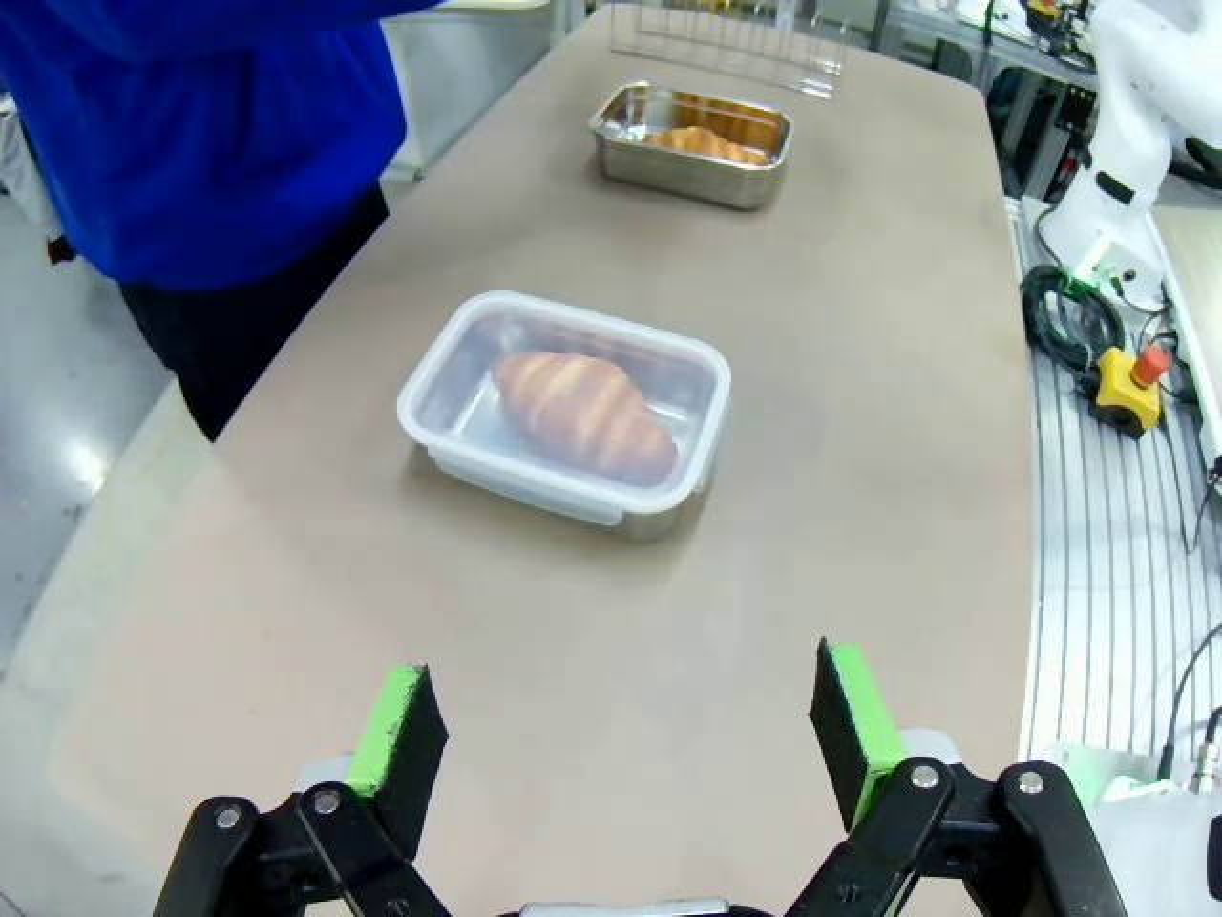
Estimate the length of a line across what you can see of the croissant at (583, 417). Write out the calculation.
Actual size ≈ 7.1 cm
Edge pixels: (550, 451), (627, 374)
Apparent size = √((627 - 550)² + (451 - 374)²) = 109 px
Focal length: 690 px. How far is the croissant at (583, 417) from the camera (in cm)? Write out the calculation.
Depth = focal length × actual size / apparent size = 690 × 7.1 / 109 = 44.9 cm
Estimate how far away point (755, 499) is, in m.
0.452
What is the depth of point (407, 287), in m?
0.558
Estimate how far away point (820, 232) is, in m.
0.609
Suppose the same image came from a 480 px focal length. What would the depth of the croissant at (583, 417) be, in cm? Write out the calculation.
Depth = focal length × actual size / apparent size = 480 × 7.1 / 109 = 31.3 cm
